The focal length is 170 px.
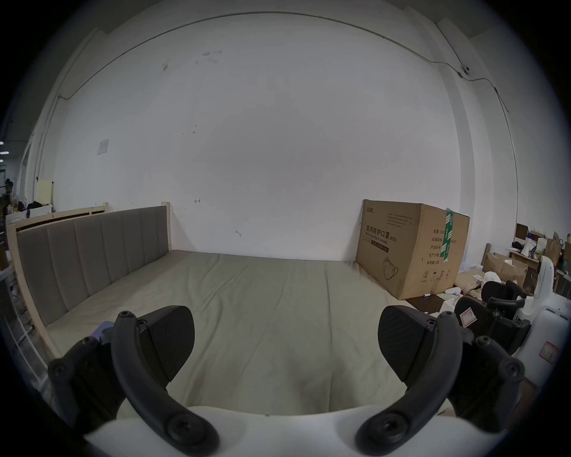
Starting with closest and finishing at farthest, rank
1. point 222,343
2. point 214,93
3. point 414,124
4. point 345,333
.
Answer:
point 222,343
point 345,333
point 214,93
point 414,124

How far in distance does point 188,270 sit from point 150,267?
264 millimetres

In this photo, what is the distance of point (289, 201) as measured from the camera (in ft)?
3.898

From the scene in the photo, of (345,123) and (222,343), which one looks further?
(345,123)

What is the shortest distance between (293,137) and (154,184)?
1.170 m

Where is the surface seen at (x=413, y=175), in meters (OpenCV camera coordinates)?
(1.159, -0.485, 1.197)

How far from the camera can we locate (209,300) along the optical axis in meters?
0.620

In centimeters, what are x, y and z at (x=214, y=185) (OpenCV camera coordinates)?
(-51.9, -31.6, 113.6)

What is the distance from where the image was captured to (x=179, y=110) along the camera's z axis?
99.8cm

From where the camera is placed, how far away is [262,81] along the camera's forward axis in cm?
100.5

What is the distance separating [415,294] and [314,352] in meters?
0.680

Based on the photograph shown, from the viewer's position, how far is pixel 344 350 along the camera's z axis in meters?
0.416

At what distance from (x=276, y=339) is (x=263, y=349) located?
0.198 ft

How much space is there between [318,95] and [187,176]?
1199 mm

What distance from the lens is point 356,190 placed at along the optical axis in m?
1.199

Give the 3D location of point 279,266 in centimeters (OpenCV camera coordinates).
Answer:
(-3.7, 24.0, 107.6)

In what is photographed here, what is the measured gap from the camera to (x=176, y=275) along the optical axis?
783mm

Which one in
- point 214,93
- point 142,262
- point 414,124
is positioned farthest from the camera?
point 414,124

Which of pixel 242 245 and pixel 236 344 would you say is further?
pixel 242 245

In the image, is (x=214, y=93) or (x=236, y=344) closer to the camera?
(x=236, y=344)

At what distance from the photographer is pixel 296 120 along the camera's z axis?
108.3 centimetres

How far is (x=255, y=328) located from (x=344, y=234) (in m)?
0.980

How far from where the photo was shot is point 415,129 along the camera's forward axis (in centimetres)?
111.5
